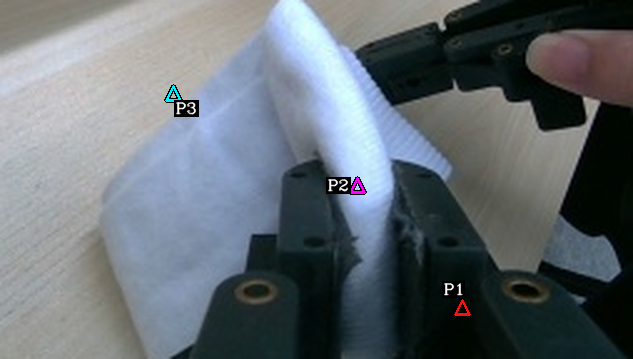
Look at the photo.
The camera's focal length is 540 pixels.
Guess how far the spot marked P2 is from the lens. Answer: 9.5 cm
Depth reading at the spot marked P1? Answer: 7.7 cm
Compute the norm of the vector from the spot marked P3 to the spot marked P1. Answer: 13.9 cm
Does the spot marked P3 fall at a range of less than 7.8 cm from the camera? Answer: no
